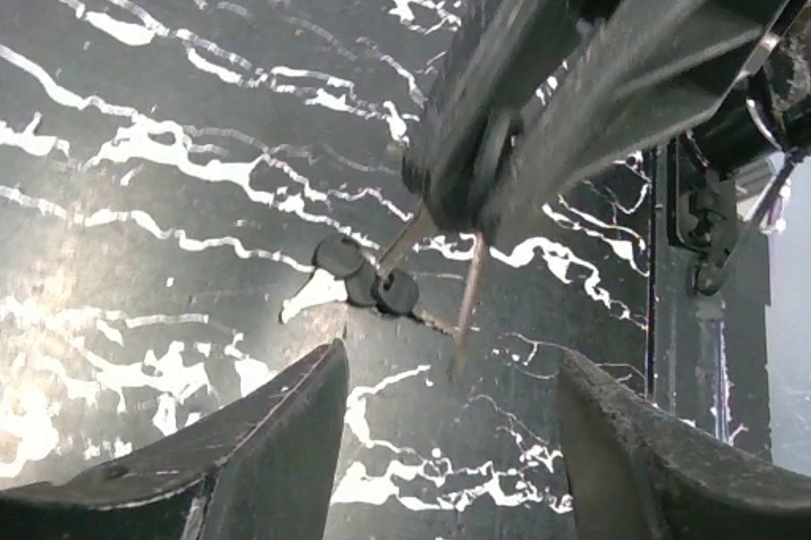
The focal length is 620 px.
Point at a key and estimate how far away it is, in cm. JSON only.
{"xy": [325, 290], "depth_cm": 30.1}
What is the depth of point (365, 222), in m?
0.323
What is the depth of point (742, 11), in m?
0.139
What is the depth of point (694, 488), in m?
0.069
